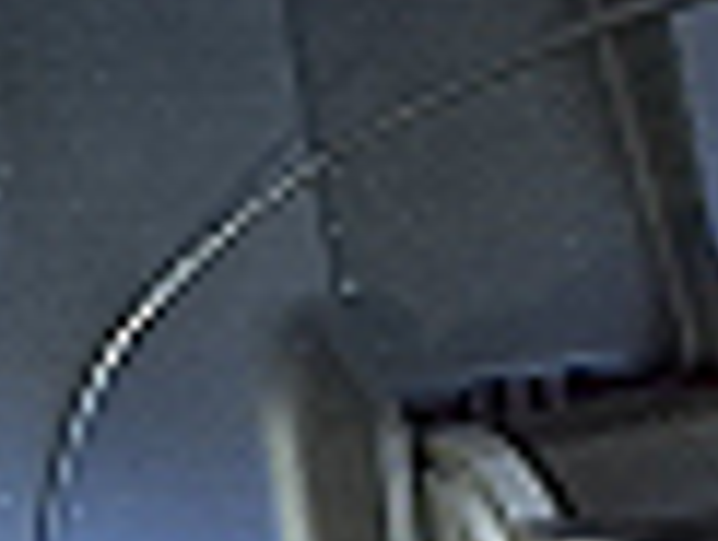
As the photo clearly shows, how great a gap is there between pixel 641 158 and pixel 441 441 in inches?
8.52

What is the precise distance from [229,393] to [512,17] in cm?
24.5

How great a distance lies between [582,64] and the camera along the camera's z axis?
0.55 metres

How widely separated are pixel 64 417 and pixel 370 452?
118mm

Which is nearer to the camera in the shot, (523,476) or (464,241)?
(523,476)

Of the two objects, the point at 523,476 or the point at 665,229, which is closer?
the point at 523,476

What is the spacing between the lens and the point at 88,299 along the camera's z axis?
40.6 centimetres

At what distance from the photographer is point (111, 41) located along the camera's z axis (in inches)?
16.89

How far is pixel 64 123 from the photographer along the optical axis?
0.41 m

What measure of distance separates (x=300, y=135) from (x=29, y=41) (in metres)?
0.12

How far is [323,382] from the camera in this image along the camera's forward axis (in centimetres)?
42.6

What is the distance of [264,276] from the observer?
435mm

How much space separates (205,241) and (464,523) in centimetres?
15.3

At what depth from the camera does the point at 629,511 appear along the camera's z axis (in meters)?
0.37

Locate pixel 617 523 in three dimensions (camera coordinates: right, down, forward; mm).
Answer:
(80, 79, 336)

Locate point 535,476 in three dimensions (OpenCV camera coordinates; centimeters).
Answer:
(6.0, 7.2, 37.1)

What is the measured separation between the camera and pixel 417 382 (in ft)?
1.56

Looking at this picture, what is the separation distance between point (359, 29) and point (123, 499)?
24.8cm

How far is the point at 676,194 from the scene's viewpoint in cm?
53.7

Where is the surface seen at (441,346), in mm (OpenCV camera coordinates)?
(36, 35, 485)
